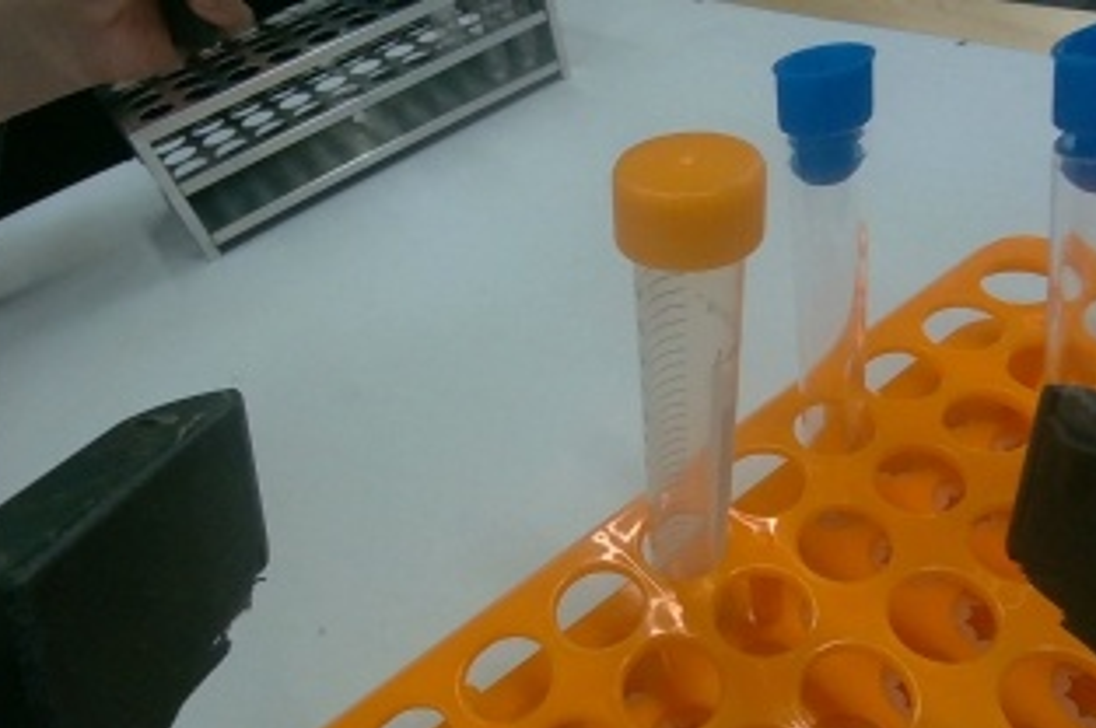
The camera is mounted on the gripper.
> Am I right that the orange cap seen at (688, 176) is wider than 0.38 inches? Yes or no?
yes
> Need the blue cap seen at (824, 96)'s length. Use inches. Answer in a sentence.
From one end to the other, the blue cap seen at (824, 96) is roughly 0.9 inches.
